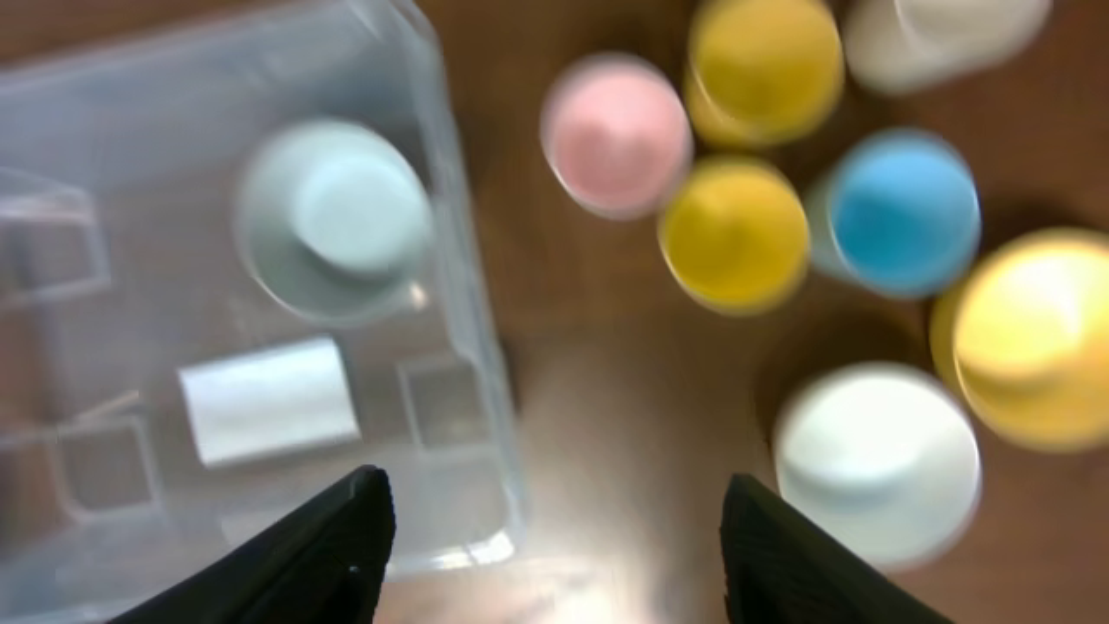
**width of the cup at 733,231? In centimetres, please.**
Measured across, the cup at 733,231 comes to 8.0 centimetres.

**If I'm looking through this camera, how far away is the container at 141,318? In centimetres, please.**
From where the picture was taken, the container at 141,318 is about 41.5 centimetres away.

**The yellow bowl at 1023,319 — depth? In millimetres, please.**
Measured from the camera, the yellow bowl at 1023,319 is 371 millimetres away.

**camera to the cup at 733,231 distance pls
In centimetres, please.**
The distance between the lens and the cup at 733,231 is 33.2 centimetres.

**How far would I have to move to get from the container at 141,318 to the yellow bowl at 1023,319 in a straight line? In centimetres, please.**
The vector from the container at 141,318 to the yellow bowl at 1023,319 has a length of 62.2 centimetres.

